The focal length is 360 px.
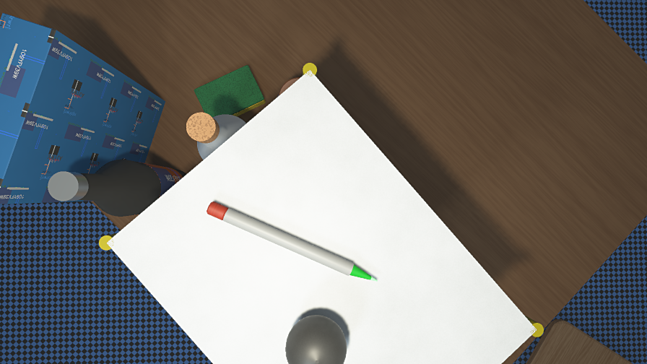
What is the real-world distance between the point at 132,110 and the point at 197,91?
118 millimetres

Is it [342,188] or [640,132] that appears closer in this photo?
[342,188]

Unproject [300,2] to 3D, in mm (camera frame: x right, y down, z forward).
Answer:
(-45, -340, 690)

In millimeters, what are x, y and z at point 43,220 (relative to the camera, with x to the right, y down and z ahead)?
(-1195, 165, 1552)

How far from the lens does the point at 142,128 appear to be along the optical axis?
61.8 cm

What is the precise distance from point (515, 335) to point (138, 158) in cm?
61.4

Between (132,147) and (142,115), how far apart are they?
56 mm

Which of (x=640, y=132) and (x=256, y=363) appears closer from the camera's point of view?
(x=256, y=363)

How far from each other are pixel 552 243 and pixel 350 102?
47.4 centimetres

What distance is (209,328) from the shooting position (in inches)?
9.93

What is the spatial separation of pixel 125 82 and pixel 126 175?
0.160 m

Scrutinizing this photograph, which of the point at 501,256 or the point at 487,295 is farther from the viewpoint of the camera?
the point at 501,256

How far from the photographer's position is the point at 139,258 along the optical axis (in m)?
0.251

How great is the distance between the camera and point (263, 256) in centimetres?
25.5

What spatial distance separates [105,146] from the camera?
527 millimetres

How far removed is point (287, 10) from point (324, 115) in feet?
1.686

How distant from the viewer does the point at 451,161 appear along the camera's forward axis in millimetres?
694

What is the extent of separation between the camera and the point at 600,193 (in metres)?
0.706

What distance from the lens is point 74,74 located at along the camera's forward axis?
423mm

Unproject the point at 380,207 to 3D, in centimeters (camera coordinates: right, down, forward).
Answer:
(4.1, 1.8, 26.0)

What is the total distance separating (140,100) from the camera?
584mm
